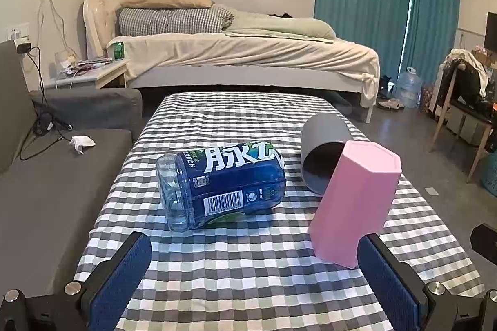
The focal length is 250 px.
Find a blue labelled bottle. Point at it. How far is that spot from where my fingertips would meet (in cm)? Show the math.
Where the fingertips would meet: pixel (253, 229), depth ≈ 13.1 cm
Blue labelled bottle: pixel (221, 183), depth ≈ 20.3 cm
Ahead = object depth - fingertip depth = 20.3 - 13.1 = 7.2 cm
Right of the fingertips ≈ -2.5 cm
Down from the fingertips ≈ -1.9 cm
Straight-line distance = √(ahead² + right² + down²) = √(7.2² + (-2.5)² + (-1.9)²) = 7.9 cm
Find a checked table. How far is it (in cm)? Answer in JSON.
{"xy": [247, 296], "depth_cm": 17.1}
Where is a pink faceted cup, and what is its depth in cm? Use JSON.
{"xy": [355, 202], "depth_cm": 17.1}
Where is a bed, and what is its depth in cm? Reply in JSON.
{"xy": [247, 55], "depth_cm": 154.3}
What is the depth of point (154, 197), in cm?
25.9
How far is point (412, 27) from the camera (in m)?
2.79
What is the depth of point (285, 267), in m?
0.20
